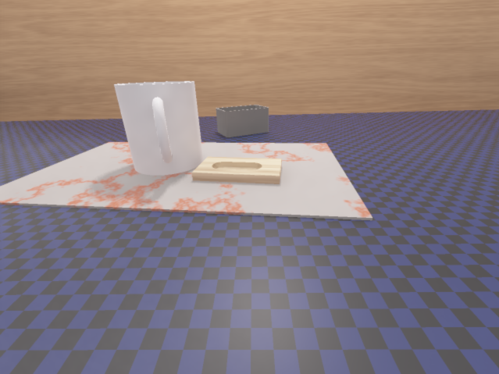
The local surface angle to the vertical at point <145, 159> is 0 deg.
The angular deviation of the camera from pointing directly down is 65 deg.
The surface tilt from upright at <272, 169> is 90 deg.
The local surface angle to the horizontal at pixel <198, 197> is 0 deg.
